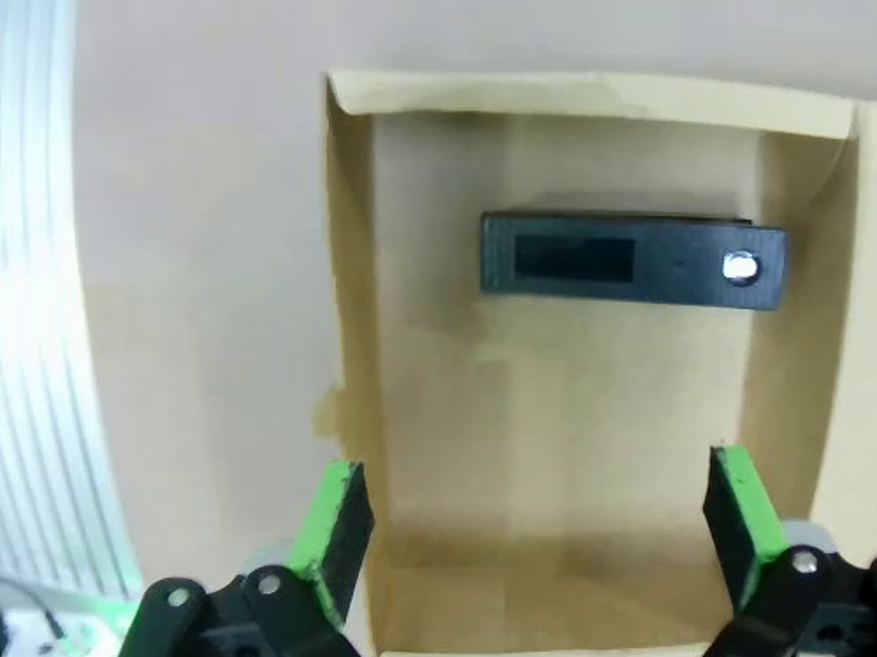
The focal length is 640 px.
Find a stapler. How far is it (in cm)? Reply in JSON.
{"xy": [631, 260], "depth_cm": 25.5}
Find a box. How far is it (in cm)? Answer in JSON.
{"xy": [354, 382], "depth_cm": 24.2}
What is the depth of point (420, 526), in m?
0.314
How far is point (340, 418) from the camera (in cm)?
22.0
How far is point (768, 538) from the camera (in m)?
0.101
